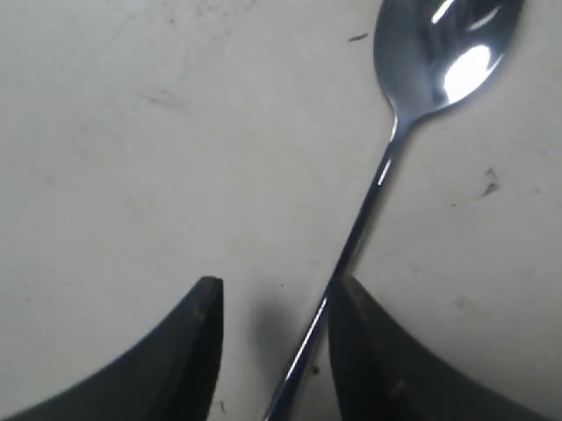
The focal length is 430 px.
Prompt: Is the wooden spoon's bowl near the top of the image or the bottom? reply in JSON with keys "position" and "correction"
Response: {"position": "top", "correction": "the spoon is shiny metal, not wooden"}

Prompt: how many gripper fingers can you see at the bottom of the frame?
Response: Two fingers

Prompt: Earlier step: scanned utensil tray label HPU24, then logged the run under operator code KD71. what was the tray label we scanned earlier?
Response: The tray label scanned earlier was HPU24.

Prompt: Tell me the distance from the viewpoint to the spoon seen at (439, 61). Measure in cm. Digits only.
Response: 11.7

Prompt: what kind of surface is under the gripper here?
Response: It's a pale, off-white surface with dark scuffs and specks.

